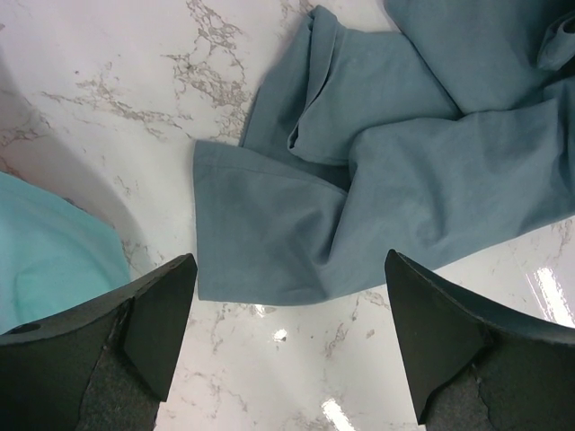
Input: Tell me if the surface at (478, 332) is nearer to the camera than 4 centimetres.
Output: no
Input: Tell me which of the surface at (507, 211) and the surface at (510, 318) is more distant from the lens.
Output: the surface at (507, 211)
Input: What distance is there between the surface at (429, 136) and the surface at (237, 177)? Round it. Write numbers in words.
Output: seventeen centimetres
